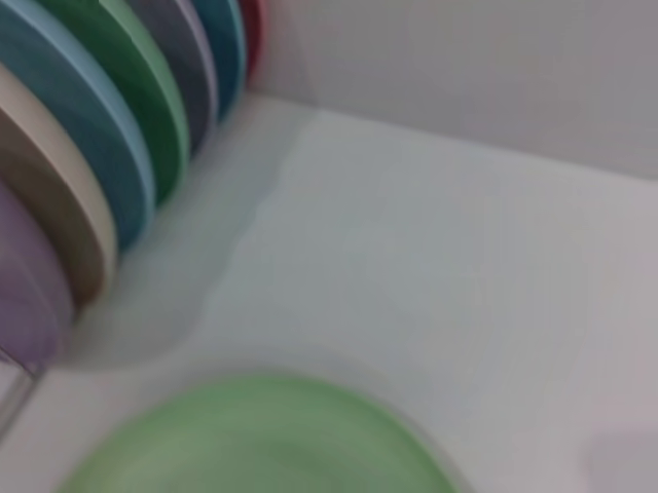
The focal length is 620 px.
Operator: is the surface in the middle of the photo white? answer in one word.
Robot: yes
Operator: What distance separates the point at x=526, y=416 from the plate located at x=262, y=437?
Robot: 12.9 centimeters
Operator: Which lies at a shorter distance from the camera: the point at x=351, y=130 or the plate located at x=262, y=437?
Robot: the plate located at x=262, y=437
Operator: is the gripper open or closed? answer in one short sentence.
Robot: i can't tell, since the gripper's fingers aren't clearly visible in the photo.
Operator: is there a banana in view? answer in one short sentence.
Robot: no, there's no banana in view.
